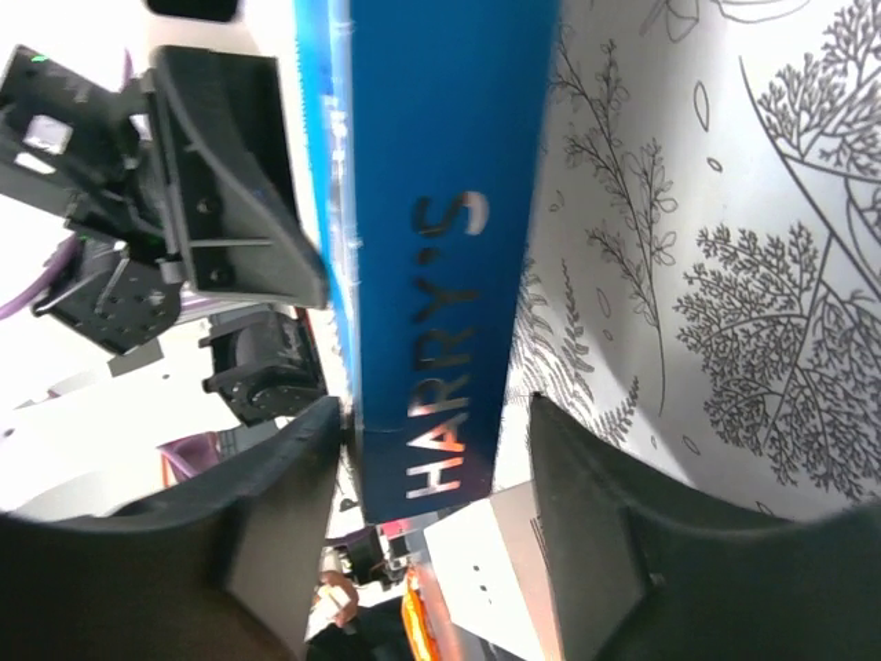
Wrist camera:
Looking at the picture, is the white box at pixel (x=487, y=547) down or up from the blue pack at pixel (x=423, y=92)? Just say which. Down.
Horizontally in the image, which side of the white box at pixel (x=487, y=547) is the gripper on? Left.
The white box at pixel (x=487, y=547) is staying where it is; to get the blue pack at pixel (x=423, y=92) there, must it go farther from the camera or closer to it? Farther.
